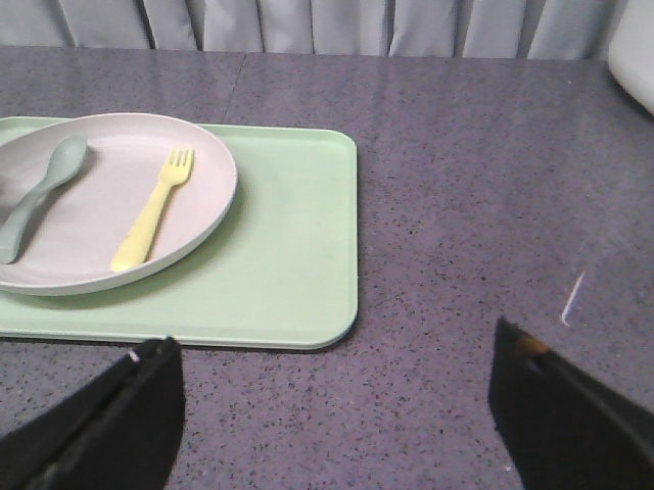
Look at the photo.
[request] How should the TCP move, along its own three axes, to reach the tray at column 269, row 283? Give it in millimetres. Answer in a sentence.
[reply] Measured from the fingertips in the gripper's frame, the tray at column 269, row 283 lies 45mm to the left, 92mm down and 232mm forward.
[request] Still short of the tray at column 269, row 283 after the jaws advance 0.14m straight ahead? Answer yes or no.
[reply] yes
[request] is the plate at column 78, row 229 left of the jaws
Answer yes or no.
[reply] yes
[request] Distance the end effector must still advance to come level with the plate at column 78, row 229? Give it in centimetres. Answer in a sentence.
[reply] Looking down the gripper's axis, the fingertips are behind the plate at column 78, row 229 by 28cm.
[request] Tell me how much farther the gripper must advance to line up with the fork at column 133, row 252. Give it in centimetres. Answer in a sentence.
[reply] For the fingertips to be even with the fork at column 133, row 252, the arm must advance 26cm.
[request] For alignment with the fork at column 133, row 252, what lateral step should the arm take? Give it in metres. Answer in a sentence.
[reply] The side offset from the fingertips to the fork at column 133, row 252 works out to 0.15m to the left.
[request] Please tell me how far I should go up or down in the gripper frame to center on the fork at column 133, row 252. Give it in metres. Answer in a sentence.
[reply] For the arm to point straight at the fork at column 133, row 252, its up/down shift in gripper coordinates is 0.08m down.
